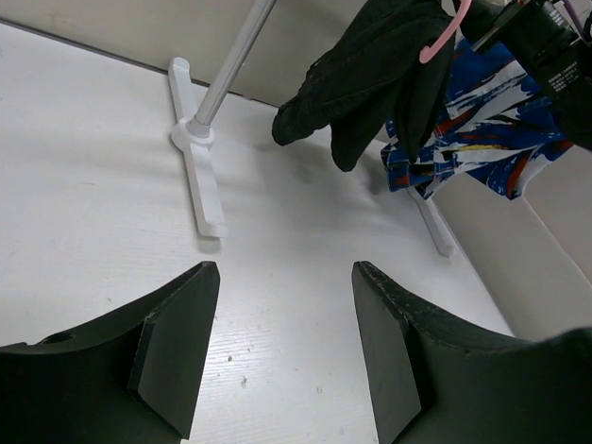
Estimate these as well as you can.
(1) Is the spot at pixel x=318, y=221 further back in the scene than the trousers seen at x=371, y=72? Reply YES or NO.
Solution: YES
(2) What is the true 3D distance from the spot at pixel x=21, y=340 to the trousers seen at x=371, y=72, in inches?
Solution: 17.3 in
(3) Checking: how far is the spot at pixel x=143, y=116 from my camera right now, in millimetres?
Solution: 533 mm
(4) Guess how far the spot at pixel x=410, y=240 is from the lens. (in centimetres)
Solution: 70.6 cm
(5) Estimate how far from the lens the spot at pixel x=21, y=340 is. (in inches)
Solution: 11.6 in
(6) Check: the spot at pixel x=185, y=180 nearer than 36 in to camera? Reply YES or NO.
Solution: YES
